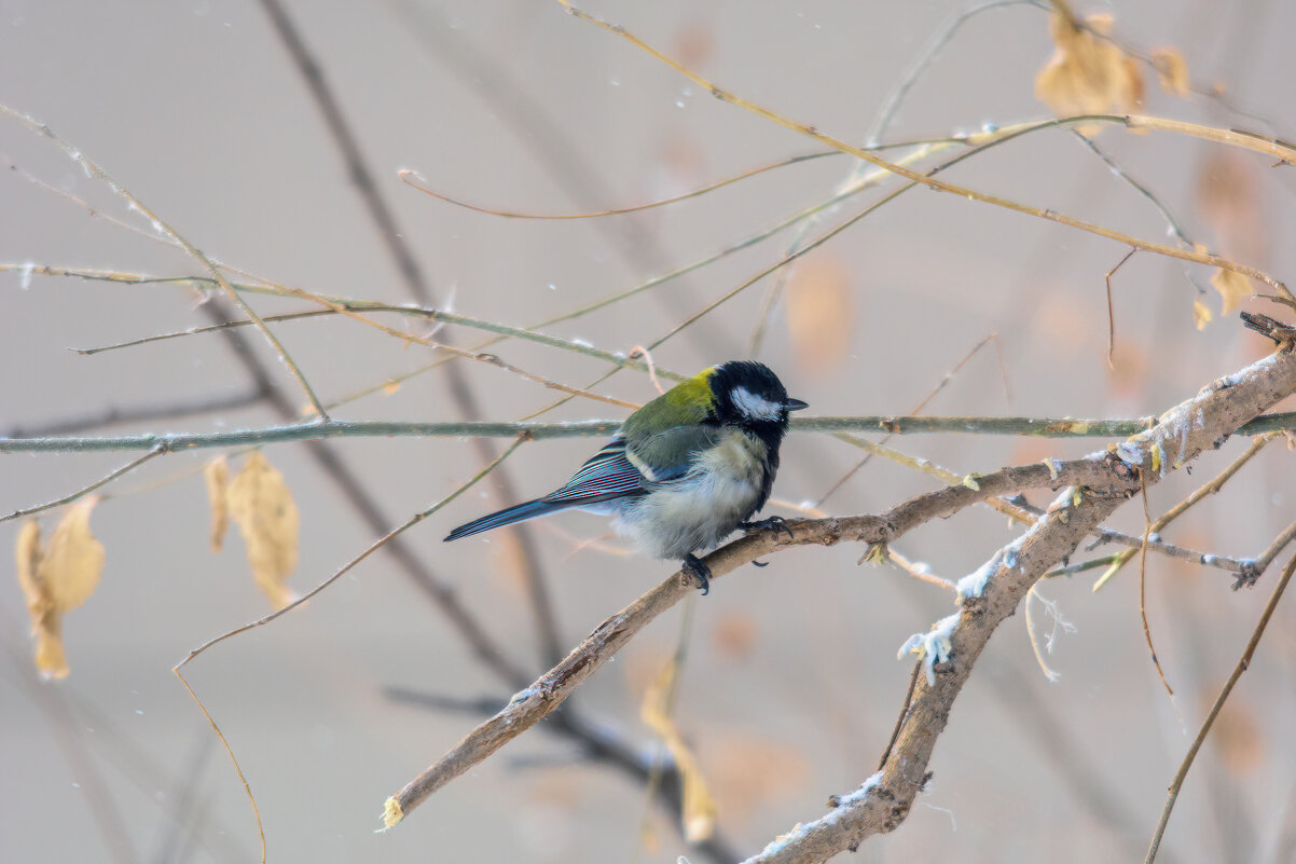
Depth estimate for the dried leaf at [681, 756], please. Use a full sentence.
From the viewpoint of this photo, the dried leaf at [681, 756] is 0.387 meters away.

What's the camera depth reading for the point at [645, 430]? Use a full sentence.
The camera is separated from the point at [645, 430] by 0.495 meters.

depth from camera for the point at [691, 523]
Use a full sentence.
From where the picture was taken, the point at [691, 523] is about 0.461 meters away.

